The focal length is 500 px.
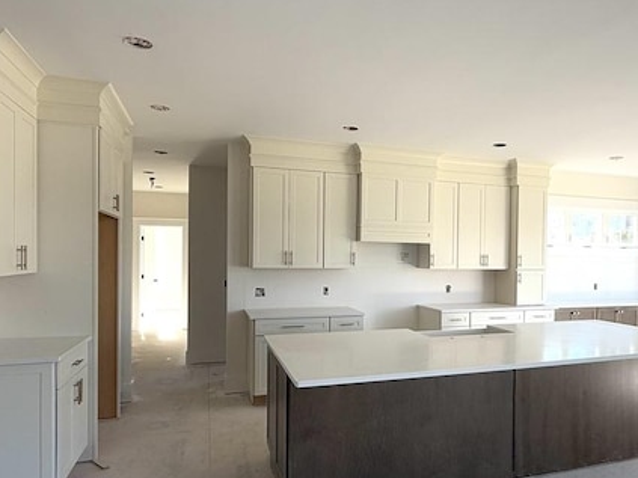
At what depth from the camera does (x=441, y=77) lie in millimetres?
3169

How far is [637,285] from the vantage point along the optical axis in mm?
6630

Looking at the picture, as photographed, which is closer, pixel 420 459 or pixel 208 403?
pixel 420 459

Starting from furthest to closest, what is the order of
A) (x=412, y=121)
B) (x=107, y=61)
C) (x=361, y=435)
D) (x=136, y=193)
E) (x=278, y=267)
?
(x=136, y=193), (x=278, y=267), (x=412, y=121), (x=107, y=61), (x=361, y=435)

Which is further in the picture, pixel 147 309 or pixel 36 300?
pixel 147 309

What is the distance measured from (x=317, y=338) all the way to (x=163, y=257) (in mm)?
7899

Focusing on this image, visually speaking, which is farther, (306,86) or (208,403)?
(208,403)

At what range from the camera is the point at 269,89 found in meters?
3.58

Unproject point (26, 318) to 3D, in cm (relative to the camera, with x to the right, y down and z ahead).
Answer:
(-190, 54, 357)

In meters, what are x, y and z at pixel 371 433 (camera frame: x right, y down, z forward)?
(0.30, 1.09, 2.73)

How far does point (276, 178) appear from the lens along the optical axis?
5073 mm

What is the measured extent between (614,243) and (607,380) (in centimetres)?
415

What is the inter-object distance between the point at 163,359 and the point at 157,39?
16.3 feet

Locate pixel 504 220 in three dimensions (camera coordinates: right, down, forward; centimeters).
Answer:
(225, -22, 582)

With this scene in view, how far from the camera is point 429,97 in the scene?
3565 mm

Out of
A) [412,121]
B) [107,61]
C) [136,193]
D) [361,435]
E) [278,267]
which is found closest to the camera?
[361,435]

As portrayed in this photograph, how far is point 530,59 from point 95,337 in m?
3.37

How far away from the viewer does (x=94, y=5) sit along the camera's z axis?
8.26ft

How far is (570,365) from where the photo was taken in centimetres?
307

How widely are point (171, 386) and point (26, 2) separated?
400cm

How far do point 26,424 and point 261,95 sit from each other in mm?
2482

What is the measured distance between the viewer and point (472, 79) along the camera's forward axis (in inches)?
124

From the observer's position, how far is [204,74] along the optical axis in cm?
335
